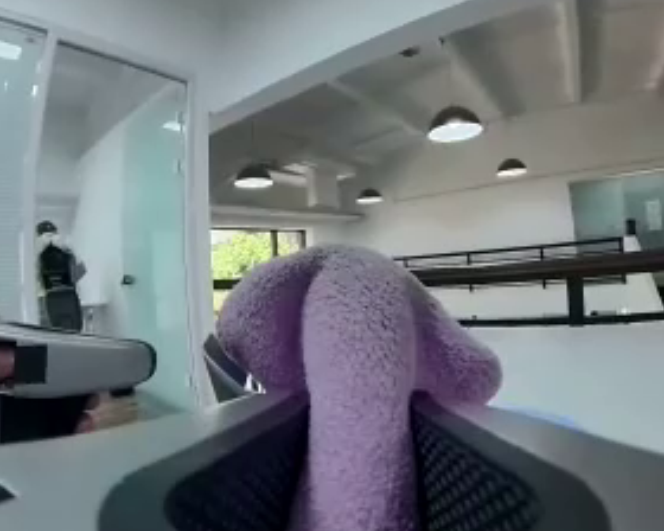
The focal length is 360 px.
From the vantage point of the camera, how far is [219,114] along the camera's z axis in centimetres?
246.2

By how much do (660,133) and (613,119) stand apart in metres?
0.91

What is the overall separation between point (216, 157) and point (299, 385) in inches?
245.53

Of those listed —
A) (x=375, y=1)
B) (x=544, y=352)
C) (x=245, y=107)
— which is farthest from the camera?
(x=245, y=107)

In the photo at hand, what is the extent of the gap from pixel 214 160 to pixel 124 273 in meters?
3.45

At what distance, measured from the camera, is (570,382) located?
0.69 meters

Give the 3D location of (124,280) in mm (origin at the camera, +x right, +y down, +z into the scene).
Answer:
(-1742, 160, 2844)

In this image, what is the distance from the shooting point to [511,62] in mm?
4356

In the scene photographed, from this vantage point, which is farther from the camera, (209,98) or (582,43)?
(582,43)

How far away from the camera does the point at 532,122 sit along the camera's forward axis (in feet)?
18.87

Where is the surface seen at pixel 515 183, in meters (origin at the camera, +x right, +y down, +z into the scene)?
(3.491, -1.508, 6.134)

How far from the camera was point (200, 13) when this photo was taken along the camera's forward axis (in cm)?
227.7

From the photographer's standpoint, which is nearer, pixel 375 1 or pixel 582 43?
pixel 375 1

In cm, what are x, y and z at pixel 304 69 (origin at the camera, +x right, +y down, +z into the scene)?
(-17.9, -114.8, 192.1)

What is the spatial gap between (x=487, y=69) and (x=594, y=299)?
172.65 inches

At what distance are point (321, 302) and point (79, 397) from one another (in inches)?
6.48

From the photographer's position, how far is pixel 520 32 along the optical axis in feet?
11.99

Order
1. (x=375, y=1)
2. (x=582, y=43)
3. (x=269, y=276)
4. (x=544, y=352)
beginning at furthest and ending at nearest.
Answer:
(x=582, y=43) → (x=375, y=1) → (x=544, y=352) → (x=269, y=276)

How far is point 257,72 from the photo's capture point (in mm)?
2158

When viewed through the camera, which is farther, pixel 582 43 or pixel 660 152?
pixel 660 152

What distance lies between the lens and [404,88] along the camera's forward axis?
5089 millimetres

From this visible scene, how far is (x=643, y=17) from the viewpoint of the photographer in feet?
9.41

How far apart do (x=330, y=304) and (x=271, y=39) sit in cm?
251.7
